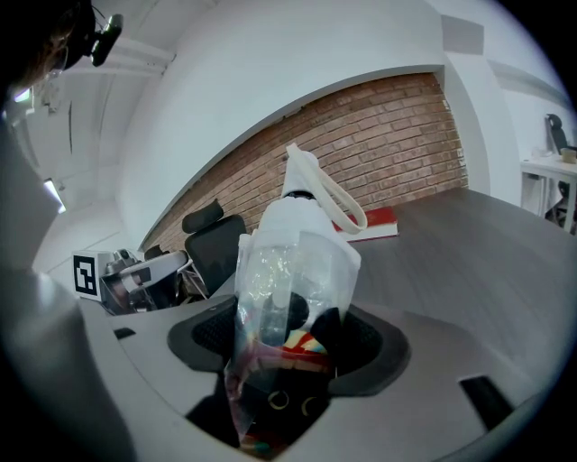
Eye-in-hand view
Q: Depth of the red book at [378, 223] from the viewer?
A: 40.9 centimetres
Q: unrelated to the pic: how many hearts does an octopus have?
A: Three hearts
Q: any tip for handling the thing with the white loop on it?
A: Grip it gently around the body so the thin plastic doesn't slip or tear, and keep the loop from snagging.
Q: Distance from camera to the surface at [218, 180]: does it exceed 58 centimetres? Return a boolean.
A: true
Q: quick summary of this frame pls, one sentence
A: A wrist-camera view of a gripper at a dark tabletop with a clear plastic-wrapped item between its fingers, in a white room with a brick wall and office chairs.
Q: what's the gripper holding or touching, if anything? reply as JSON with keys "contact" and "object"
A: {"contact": true, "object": "clear plastic-wrapped item with a white strap on top"}
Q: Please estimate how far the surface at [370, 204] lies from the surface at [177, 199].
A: 174.3 centimetres
